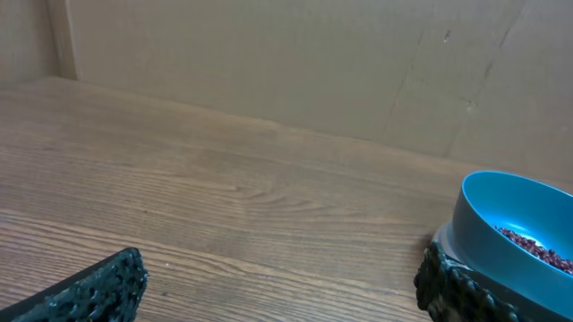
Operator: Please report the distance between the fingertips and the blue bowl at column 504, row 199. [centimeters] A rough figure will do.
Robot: 37 cm
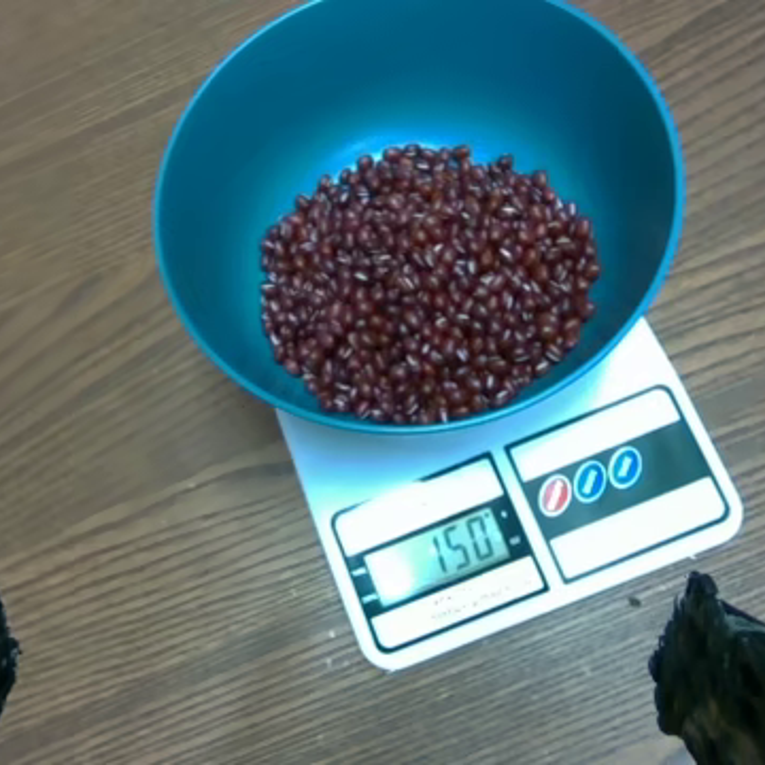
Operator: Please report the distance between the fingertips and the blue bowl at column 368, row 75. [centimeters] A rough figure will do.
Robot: 24 cm
